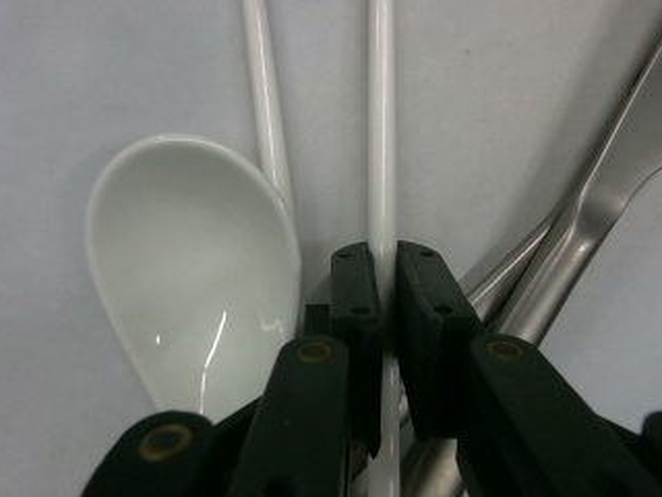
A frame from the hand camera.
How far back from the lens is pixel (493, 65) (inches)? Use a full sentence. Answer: The depth of pixel (493, 65) is 4.5 in.
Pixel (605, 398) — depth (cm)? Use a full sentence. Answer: Relative to the camera, pixel (605, 398) sits at a depth of 11.8 cm.
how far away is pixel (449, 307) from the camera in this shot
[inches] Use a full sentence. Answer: Pixel (449, 307) appears at a camera distance of 2.9 in.
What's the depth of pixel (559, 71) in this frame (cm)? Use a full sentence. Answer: From the lens, pixel (559, 71) is about 11.7 cm away.
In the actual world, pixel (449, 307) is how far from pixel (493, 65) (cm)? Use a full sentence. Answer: The distance from pixel (449, 307) to pixel (493, 65) is 7.5 cm.
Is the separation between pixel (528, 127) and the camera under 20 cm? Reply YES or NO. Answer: YES.
